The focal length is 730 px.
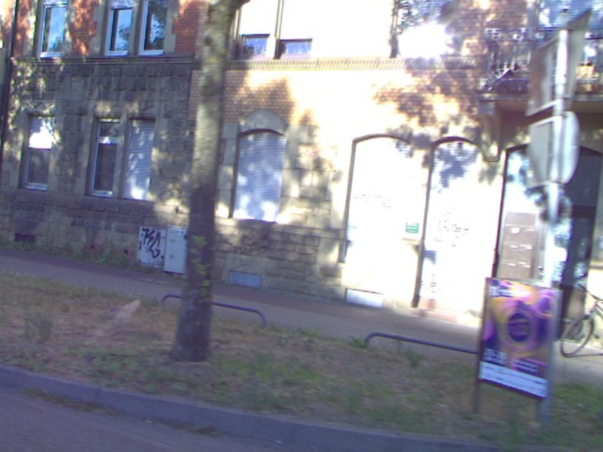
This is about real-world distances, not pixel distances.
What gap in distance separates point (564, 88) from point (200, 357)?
3.93 metres

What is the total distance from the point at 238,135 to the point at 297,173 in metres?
1.75

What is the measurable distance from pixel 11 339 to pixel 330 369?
341cm

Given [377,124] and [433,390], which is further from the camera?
[377,124]

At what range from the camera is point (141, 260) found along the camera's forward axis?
55.9ft

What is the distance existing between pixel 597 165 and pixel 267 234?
656cm

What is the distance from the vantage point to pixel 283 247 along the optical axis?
15.9 meters

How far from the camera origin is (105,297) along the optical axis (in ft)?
38.5

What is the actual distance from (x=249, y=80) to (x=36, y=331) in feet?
34.0

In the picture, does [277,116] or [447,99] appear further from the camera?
[277,116]

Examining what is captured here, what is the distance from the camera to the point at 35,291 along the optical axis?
11.0 metres

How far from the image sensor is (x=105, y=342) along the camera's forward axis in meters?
7.72

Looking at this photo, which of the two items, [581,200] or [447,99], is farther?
[447,99]

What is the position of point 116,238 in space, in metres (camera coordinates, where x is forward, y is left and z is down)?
(17.79, 4.62, 0.31)

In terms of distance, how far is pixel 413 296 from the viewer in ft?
48.8

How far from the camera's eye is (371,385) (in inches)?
284

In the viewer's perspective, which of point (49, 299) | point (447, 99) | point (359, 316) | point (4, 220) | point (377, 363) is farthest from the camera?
point (4, 220)

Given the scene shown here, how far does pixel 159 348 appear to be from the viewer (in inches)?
305

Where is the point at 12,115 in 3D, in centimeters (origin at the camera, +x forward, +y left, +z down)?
(1956, 804, -295)

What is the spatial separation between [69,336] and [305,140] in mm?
9214

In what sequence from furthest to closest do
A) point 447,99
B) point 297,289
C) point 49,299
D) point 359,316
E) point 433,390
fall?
point 297,289 > point 447,99 > point 359,316 > point 49,299 > point 433,390

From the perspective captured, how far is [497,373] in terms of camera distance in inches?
254

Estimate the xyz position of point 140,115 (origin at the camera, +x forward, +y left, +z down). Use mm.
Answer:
(17808, 4002, -2635)
